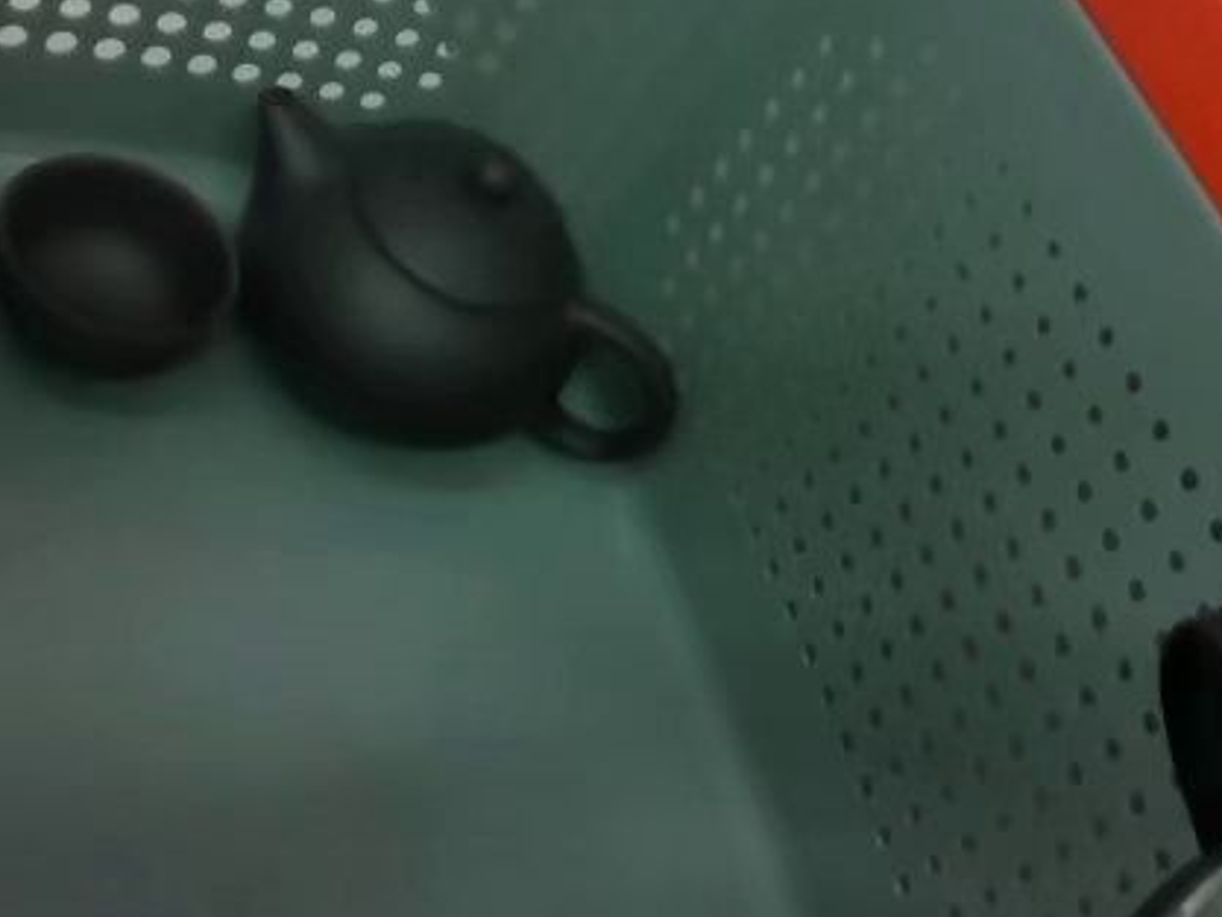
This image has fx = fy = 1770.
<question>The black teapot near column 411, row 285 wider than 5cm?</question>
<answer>Yep</answer>
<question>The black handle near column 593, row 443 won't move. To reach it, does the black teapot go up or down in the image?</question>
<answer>Down</answer>
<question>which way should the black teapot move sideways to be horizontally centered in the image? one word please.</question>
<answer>Right</answer>
